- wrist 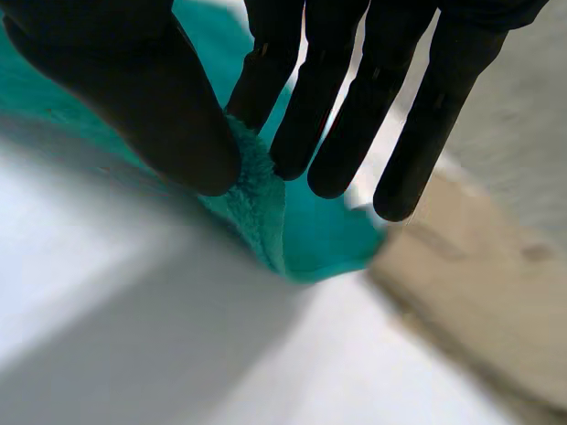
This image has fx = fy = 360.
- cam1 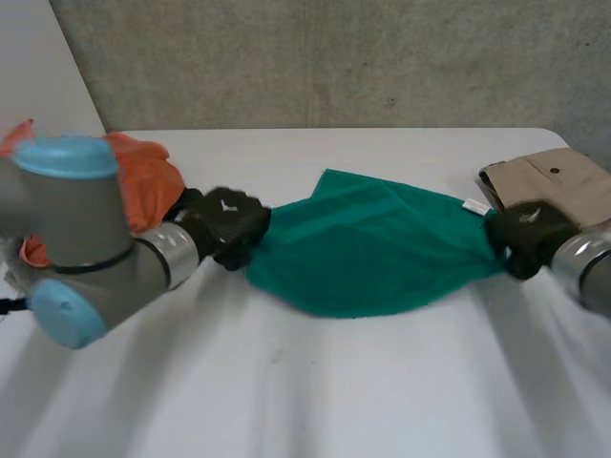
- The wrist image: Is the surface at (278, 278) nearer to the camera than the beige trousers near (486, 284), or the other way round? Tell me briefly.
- the surface at (278, 278)
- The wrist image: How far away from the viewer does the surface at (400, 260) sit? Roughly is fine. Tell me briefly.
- About 10 inches.
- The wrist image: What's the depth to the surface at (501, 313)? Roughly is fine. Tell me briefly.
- Around 10 inches.
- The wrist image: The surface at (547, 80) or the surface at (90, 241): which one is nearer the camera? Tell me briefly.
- It looks like the surface at (90, 241) is nearer.
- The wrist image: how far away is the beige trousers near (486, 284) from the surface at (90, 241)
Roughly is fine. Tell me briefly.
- ~10 inches
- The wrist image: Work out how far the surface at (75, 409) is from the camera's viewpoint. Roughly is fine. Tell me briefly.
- Roughly 6 inches.
